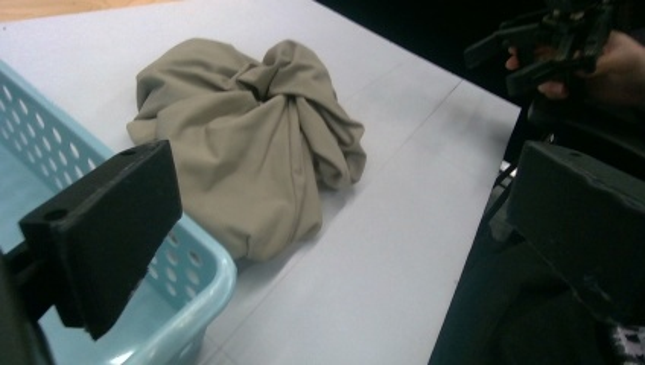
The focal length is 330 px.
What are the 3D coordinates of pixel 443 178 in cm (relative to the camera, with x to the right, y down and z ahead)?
(13.1, -0.5, 35.8)

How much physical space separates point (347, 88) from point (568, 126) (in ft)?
0.890

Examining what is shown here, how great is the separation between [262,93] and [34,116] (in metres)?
0.153

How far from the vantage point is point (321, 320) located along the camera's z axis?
21.4cm

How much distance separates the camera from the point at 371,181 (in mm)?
321

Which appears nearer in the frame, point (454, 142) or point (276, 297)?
point (276, 297)

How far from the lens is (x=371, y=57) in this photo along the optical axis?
0.535 metres

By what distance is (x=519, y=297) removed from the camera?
262mm

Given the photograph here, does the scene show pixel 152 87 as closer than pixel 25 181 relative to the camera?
No

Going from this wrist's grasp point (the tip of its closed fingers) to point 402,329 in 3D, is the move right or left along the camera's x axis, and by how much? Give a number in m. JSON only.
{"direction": "right", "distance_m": 0.050}

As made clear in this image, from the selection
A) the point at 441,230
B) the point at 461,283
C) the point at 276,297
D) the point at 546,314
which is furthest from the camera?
the point at 441,230

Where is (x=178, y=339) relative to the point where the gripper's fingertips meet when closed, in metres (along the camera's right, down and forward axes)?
(-0.053, 0.058, 0.003)

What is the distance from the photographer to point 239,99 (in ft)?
0.862

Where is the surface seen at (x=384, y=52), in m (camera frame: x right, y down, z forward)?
(0.105, -0.223, 0.563)

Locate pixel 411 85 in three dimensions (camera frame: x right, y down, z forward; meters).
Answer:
(0.134, -0.146, 0.497)

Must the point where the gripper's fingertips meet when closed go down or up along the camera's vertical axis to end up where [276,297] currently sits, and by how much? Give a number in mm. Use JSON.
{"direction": "down", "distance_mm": 79}

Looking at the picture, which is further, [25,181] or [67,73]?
[67,73]

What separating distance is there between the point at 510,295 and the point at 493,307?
19 millimetres

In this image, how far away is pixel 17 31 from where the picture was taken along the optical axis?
0.333 metres

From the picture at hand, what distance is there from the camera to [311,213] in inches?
9.56

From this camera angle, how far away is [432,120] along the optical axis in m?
0.441

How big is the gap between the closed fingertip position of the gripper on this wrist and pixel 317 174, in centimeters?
16.5

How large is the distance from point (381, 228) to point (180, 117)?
0.587 ft

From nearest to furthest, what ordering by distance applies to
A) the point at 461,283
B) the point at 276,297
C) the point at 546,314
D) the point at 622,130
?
the point at 276,297 → the point at 546,314 → the point at 461,283 → the point at 622,130

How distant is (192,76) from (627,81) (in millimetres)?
451

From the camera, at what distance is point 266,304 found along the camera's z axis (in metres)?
0.211

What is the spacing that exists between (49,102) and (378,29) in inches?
26.17
